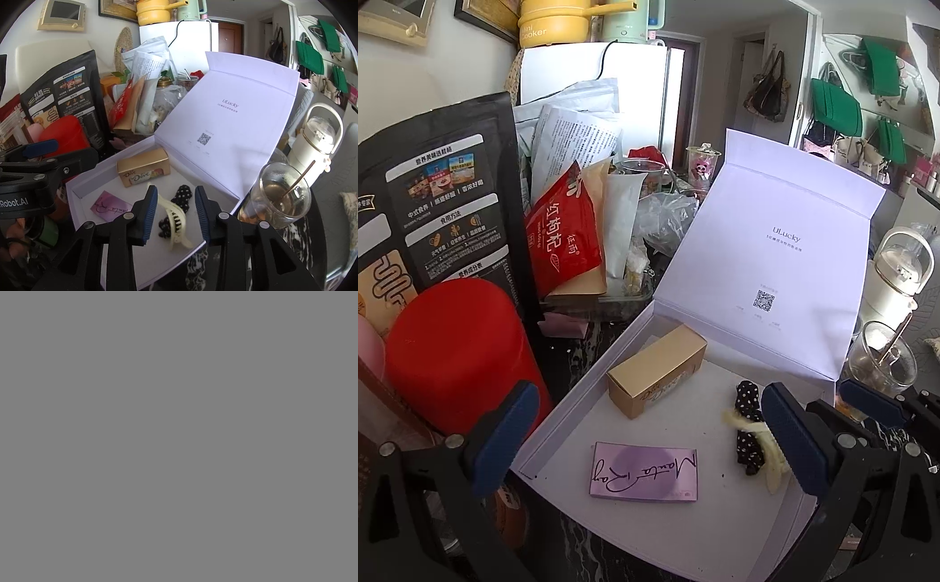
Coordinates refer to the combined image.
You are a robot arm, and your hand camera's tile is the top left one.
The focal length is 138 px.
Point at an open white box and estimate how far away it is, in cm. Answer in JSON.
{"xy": [89, 186], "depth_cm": 24.2}
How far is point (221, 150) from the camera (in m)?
0.21
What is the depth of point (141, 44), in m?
0.38
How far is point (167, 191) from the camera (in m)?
0.25
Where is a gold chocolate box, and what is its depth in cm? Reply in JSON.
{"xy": [143, 170], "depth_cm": 25.0}
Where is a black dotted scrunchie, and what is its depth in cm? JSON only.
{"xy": [182, 198], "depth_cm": 22.5}
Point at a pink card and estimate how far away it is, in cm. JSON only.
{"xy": [111, 206], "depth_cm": 21.3}
